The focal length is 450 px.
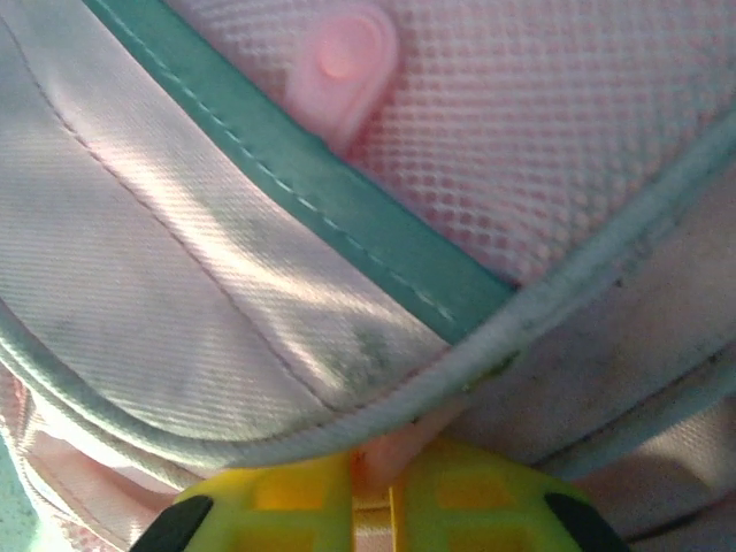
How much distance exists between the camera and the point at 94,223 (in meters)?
0.074

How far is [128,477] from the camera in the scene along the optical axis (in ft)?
0.339

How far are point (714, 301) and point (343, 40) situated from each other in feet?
0.215

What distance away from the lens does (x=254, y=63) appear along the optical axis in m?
0.067

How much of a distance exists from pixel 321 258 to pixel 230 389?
0.081 ft

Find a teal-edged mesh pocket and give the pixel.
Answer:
(518, 150)

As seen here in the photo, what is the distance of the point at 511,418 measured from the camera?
0.078 m

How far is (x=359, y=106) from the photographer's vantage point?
0.064 m

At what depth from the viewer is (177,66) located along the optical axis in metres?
0.069

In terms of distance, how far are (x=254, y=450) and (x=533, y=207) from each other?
52mm

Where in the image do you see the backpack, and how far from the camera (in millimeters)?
[397, 449], 71 millimeters

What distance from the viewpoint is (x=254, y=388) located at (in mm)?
67

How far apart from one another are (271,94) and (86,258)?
0.041m

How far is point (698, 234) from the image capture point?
61 millimetres

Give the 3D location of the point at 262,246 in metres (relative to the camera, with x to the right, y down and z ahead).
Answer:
(-0.015, -0.005, 0.064)

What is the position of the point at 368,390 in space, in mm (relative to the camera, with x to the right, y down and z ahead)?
(0, 15, 62)
